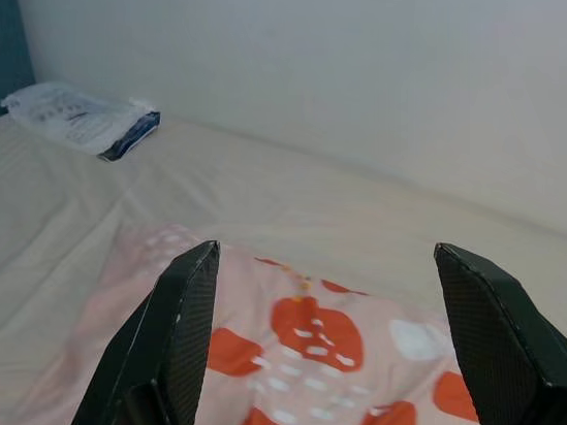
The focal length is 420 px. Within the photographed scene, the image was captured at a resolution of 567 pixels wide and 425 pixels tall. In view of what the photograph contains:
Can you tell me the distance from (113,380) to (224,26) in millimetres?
844

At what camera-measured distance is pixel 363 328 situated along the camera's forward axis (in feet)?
1.298

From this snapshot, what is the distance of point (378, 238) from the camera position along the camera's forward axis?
76.6 cm

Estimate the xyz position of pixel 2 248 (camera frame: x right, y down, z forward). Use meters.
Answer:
(-0.413, 0.052, 0.633)

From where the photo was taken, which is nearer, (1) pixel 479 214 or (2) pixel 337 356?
(2) pixel 337 356

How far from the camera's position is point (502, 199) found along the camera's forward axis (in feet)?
2.838

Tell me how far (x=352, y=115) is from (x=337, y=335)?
0.561 metres

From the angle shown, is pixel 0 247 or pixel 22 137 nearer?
pixel 0 247

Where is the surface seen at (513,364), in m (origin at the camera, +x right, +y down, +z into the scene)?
(0.040, 0.027, 0.073)

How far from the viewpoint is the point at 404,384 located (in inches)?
14.07

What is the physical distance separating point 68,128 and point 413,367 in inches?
32.43

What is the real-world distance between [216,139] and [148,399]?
0.871 m

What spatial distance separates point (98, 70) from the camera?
3.097 feet

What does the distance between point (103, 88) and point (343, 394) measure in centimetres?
88.9

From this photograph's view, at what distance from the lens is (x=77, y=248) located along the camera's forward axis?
25.30 inches

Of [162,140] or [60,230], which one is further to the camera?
[162,140]

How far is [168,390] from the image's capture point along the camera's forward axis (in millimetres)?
73

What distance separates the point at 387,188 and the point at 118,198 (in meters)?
0.526

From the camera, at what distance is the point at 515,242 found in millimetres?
829

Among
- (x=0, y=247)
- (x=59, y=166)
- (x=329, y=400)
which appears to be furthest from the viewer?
(x=59, y=166)

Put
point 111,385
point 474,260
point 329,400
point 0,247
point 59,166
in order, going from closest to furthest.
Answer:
1. point 111,385
2. point 474,260
3. point 329,400
4. point 0,247
5. point 59,166

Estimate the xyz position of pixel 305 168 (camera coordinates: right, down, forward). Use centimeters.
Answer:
(4.5, -9.2, 87.6)

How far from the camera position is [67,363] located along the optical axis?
1.228ft
